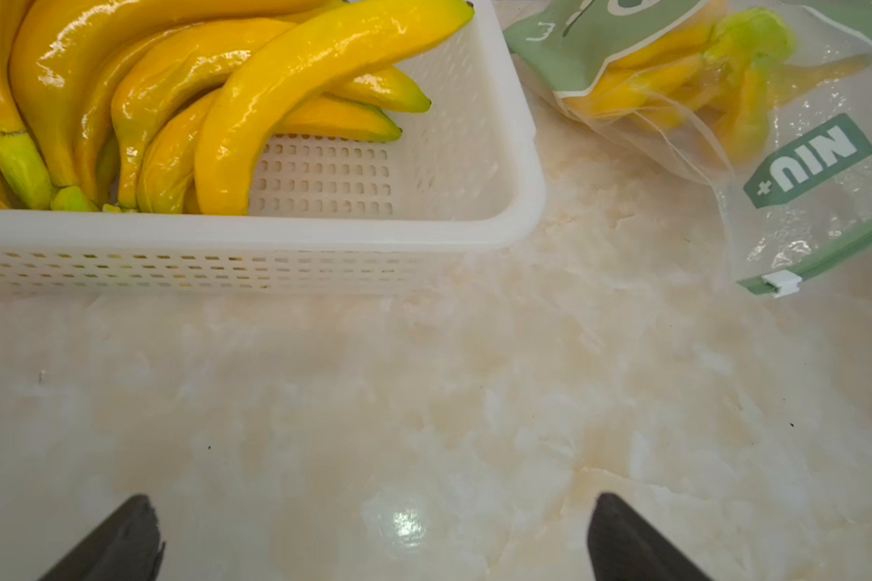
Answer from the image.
| wrist-cam gripper alignment to the banana located at (647, 66) | 6.9 inches right, 2.1 inches up |
| sideways move to the white slider located at (781, 282) | 8.8 inches right |
| the banana located at (647, 66) distance along gripper axis | 10.2 inches |
